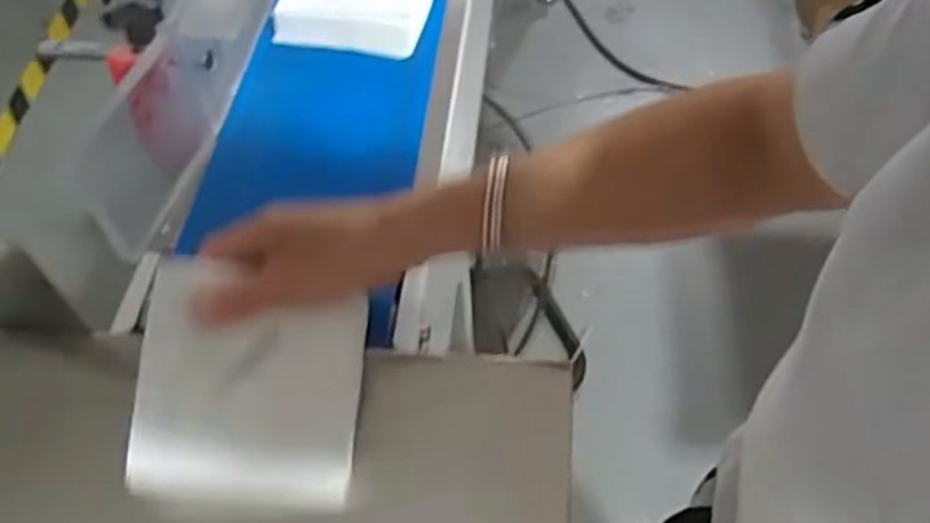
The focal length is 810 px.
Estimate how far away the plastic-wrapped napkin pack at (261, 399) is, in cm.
46.5
